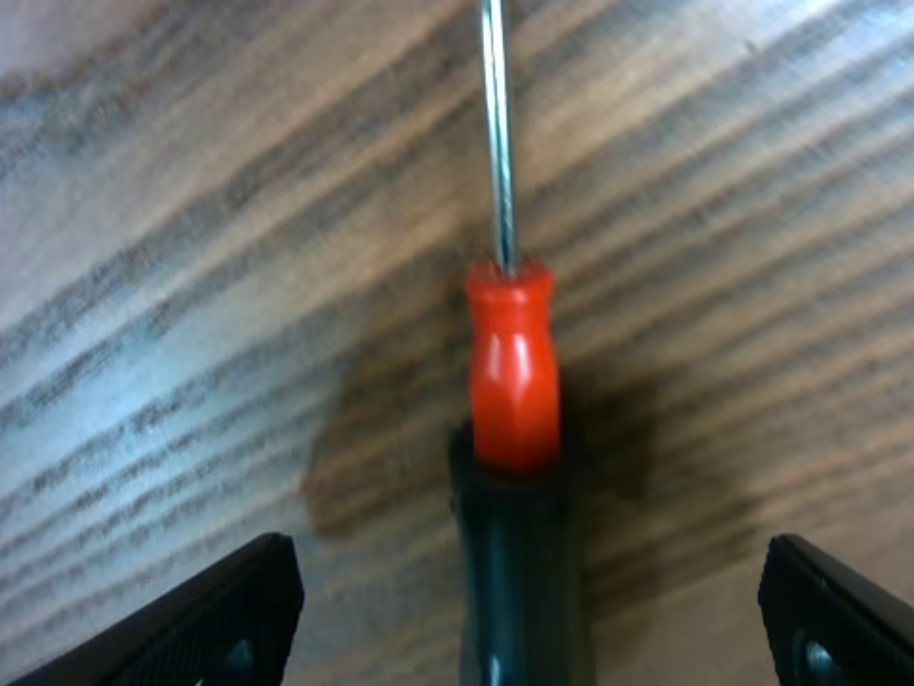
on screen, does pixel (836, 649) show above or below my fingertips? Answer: Pixel (836, 649) appears below the fingertips in the camera image.
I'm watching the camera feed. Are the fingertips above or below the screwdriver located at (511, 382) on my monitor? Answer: The fingertips appear below the screwdriver located at (511, 382) in the frame.
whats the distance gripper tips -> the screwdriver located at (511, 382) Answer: That's about 3.8cm.
